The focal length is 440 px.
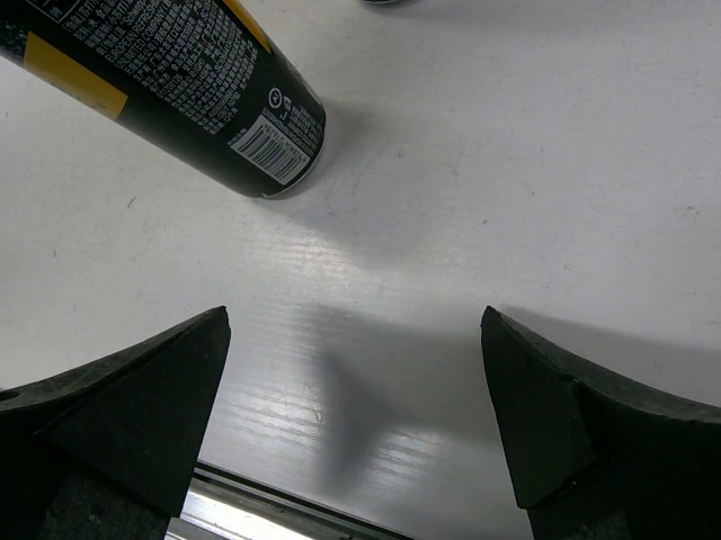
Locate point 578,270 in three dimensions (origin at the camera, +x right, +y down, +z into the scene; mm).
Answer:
(69, 1, 146)

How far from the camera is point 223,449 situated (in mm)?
180

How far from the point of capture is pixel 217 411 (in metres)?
0.185

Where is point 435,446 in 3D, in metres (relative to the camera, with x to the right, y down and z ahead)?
(0.022, 0.061, 0.151)

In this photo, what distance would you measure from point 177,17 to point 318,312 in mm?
109

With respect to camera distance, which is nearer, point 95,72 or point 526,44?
point 95,72

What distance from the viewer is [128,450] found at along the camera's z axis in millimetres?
89

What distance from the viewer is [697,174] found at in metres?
0.140

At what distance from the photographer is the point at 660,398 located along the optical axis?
0.250 ft

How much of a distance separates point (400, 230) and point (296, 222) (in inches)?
1.86

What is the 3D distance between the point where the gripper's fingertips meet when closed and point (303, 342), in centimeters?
3.7

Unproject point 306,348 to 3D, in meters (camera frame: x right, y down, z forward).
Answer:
(-0.025, 0.032, 0.176)

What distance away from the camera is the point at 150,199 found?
22.6cm

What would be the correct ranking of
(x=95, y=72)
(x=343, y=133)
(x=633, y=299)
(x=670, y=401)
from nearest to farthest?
(x=670, y=401) → (x=95, y=72) → (x=633, y=299) → (x=343, y=133)

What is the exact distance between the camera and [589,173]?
0.152 meters

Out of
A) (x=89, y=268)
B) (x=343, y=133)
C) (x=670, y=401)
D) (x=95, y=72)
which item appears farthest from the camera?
(x=89, y=268)

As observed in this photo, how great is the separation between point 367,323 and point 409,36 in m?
0.125

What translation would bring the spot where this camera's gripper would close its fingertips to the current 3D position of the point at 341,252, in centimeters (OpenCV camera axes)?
(-0.6, -2.5, 3.1)

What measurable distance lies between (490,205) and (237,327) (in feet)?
0.380

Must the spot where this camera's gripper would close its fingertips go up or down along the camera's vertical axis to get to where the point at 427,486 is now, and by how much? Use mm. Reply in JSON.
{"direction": "down", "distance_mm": 56}

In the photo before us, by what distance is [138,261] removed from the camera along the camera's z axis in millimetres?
220

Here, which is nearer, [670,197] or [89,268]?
[670,197]

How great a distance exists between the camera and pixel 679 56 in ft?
0.490

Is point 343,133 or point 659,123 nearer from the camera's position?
point 659,123

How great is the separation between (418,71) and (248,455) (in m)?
0.172

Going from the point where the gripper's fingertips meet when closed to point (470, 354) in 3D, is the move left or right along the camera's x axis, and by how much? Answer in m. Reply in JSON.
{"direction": "right", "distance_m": 0.040}

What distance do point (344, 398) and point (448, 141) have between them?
107 mm
